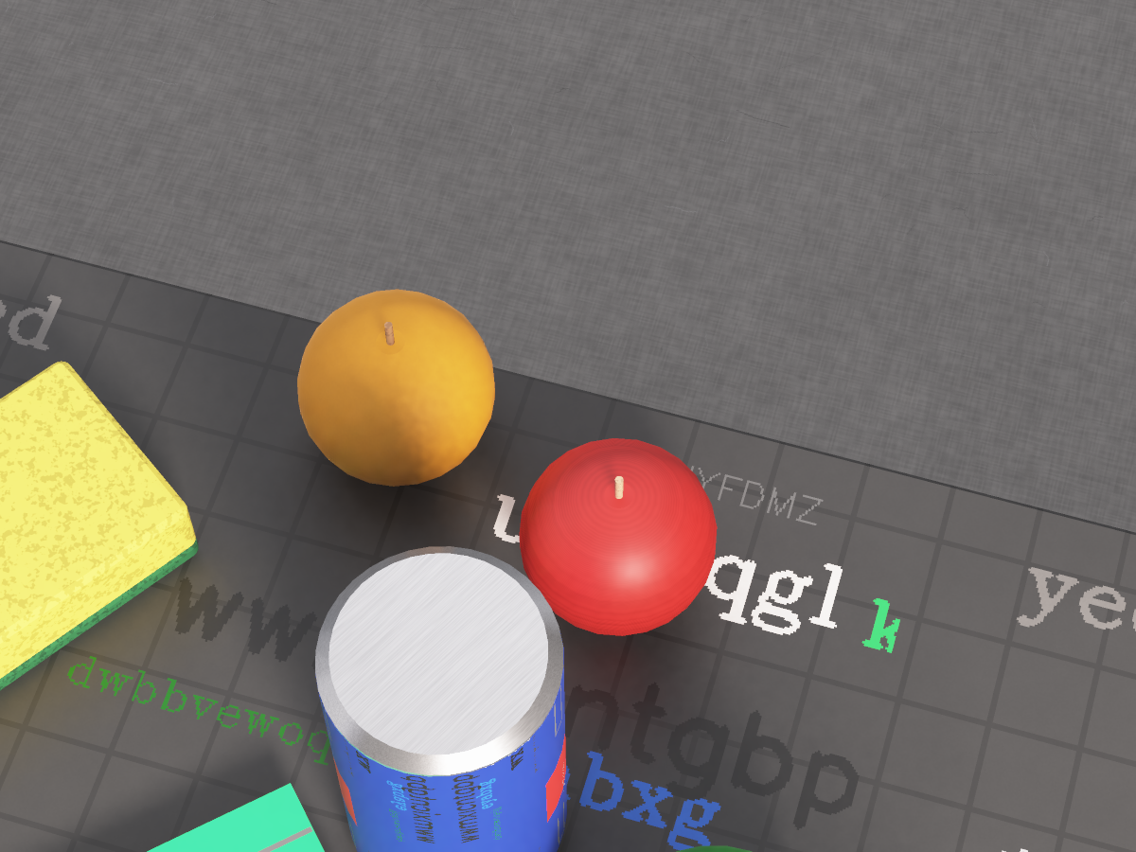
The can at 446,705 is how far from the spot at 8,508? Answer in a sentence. Going straight from the spot at 8,508 to the can at 446,705 covers 19.9 centimetres.
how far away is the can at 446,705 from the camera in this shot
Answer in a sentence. The can at 446,705 appears at a camera distance of 69.1 centimetres.
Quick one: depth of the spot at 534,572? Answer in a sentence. Looking through the camera, the spot at 534,572 is about 80.6 centimetres away.
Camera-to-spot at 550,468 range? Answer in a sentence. The estimated depth of the spot at 550,468 from the camera is 81.3 centimetres.
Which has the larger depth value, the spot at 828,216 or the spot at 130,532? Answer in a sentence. Seen from the camera, of the spot at 828,216 and the spot at 130,532 the further one is the spot at 828,216.
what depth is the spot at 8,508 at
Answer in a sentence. The depth of the spot at 8,508 is 82.3 centimetres.
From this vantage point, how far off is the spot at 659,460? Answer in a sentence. In this image, the depth of the spot at 659,460 is roughly 80.5 centimetres.
